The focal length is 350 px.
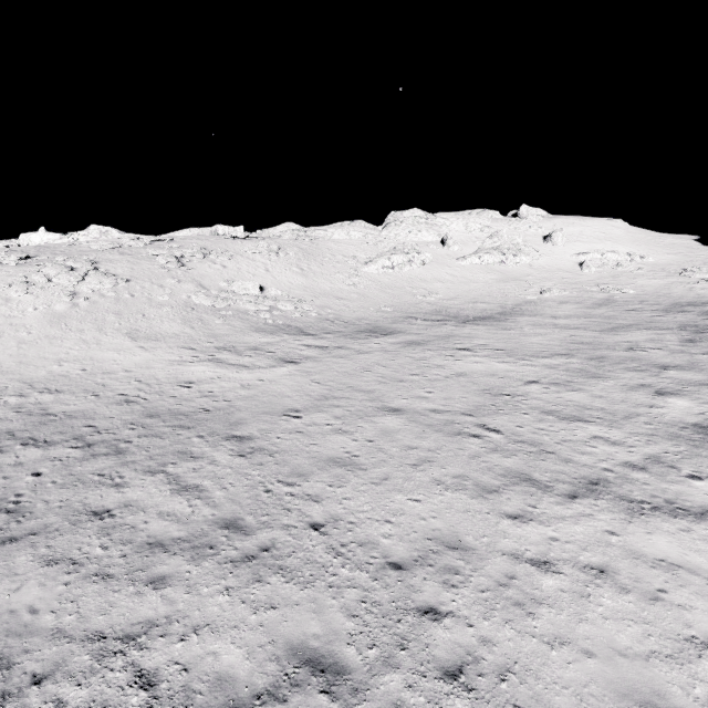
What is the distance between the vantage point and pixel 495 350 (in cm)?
2344

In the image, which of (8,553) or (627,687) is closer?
(627,687)

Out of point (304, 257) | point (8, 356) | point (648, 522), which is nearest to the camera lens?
point (648, 522)

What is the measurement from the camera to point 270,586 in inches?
300

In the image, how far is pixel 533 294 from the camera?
43.0 m

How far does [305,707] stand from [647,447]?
14477mm

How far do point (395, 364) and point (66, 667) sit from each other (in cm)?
1720

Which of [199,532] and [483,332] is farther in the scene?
[483,332]

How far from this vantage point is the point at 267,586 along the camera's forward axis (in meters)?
7.62

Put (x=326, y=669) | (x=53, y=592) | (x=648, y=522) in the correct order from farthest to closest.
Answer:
1. (x=648, y=522)
2. (x=53, y=592)
3. (x=326, y=669)

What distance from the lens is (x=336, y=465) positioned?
11750 mm

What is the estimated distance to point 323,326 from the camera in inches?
1147

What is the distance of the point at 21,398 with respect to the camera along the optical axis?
16.4 meters

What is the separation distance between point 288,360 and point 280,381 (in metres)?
3.30

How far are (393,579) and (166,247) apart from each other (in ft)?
139

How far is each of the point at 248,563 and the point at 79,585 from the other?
3448 millimetres

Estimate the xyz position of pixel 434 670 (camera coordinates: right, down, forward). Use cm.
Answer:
(144, 569, 635)

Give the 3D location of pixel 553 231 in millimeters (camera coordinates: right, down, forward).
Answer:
(33086, -20255, 58656)

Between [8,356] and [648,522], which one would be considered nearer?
[648,522]

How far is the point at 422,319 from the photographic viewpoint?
3303 centimetres

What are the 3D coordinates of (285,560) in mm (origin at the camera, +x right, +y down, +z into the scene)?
(-1586, 4808, 8250)

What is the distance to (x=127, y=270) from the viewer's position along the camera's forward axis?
1283 inches

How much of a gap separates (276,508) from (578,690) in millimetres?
7274
